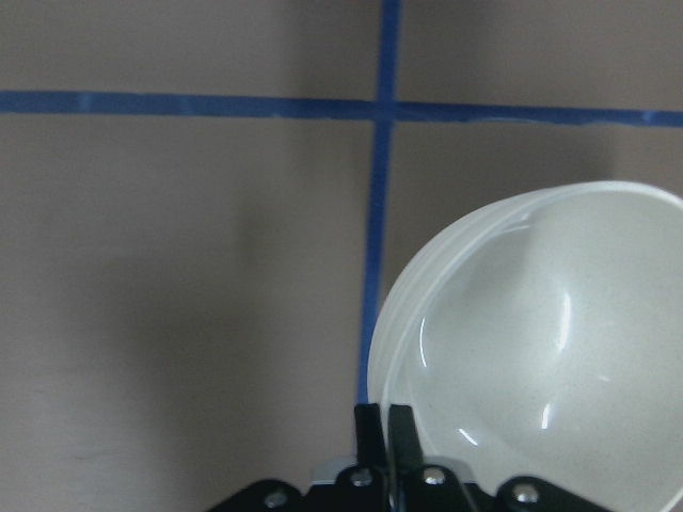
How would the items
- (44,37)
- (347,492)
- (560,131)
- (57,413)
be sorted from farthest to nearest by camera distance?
(560,131)
(57,413)
(44,37)
(347,492)

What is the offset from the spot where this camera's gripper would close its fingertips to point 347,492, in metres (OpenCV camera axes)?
(-0.012, -0.006, -0.052)

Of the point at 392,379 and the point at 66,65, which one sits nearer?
the point at 392,379

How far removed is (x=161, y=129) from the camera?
233mm

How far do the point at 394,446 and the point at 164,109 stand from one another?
18.4 centimetres

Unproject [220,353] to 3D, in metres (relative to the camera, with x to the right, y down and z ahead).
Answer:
(-0.066, 0.051, 0.263)

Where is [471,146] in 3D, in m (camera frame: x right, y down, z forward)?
(0.071, -0.062, 0.276)

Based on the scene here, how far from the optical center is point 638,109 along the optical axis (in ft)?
0.976

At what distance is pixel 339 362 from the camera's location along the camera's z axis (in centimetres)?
28.2

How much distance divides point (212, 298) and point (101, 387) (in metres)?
0.071

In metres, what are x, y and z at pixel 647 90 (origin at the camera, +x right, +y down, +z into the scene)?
(0.182, -0.101, 0.296)

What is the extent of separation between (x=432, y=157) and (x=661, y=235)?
0.393 feet

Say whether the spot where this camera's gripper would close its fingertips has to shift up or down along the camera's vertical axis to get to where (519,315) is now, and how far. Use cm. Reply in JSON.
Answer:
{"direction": "up", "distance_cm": 3.1}

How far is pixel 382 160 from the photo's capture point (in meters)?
0.264

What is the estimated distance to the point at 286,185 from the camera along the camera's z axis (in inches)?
10.00

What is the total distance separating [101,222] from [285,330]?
0.106 metres

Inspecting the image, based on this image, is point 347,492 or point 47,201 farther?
point 47,201

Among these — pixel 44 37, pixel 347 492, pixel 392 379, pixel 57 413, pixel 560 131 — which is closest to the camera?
pixel 347 492

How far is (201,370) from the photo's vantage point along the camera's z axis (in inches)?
10.32

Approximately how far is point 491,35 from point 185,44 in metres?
0.158

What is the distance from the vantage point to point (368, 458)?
0.125m

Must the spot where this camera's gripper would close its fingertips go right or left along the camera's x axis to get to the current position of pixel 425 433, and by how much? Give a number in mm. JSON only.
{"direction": "right", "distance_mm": 23}

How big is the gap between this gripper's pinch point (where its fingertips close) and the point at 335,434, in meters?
0.140

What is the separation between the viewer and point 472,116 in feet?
0.891

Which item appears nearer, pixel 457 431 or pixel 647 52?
pixel 457 431

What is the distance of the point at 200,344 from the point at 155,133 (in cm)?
10.8

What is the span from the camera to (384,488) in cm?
11.1
